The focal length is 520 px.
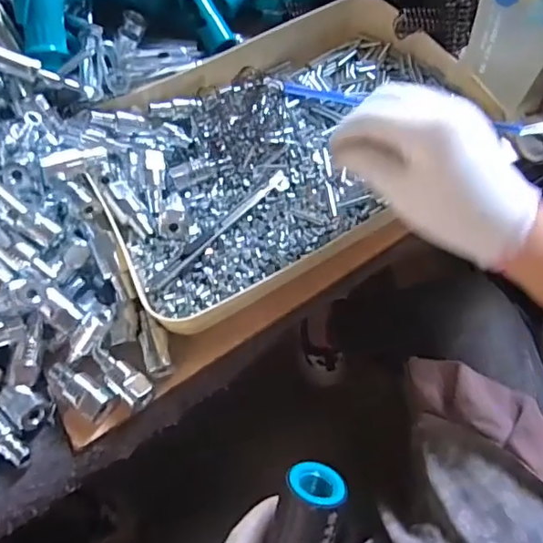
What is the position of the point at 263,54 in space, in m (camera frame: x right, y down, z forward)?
(-0.007, -0.207, 0.478)

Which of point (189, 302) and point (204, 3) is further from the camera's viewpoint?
point (204, 3)

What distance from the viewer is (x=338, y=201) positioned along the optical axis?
0.393 meters

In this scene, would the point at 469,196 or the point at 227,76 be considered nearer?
the point at 469,196

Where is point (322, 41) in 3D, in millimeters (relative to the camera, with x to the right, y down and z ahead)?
(53, -236, 509)

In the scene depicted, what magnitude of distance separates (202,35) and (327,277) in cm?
28.8

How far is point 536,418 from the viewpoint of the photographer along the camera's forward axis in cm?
47.2

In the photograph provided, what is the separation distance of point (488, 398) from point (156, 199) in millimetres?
351

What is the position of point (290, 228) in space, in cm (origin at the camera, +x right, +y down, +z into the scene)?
(1.5, -3.4, 39.3)

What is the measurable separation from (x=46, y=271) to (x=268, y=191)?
0.566ft

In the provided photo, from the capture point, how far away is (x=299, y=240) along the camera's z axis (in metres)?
0.385

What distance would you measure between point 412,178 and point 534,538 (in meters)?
0.337

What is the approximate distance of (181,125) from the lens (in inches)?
18.17

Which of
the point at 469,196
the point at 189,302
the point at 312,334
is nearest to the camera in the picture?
the point at 469,196

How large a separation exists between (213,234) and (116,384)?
0.402 feet

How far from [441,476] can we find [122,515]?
0.557 metres

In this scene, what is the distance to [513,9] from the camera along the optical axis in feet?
1.151

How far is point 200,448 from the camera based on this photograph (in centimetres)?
88.8

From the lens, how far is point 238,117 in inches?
17.90

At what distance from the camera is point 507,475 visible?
46.7 cm

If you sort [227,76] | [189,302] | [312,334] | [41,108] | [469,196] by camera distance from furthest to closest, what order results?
[312,334] > [227,76] > [41,108] > [189,302] > [469,196]

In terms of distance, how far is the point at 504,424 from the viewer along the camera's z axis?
1.552 ft
